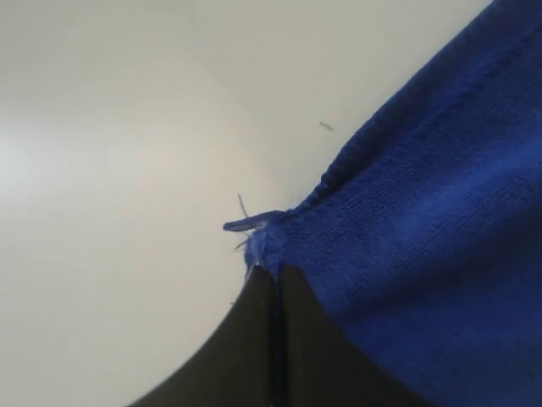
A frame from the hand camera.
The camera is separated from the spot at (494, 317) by 15 centimeters.
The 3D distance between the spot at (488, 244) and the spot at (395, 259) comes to 3 centimeters.
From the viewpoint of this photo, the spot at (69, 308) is 23 centimeters away.
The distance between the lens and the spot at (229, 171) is 19 centimeters.
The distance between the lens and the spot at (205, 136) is 19 centimeters.
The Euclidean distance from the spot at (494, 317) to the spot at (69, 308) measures 20 centimeters.
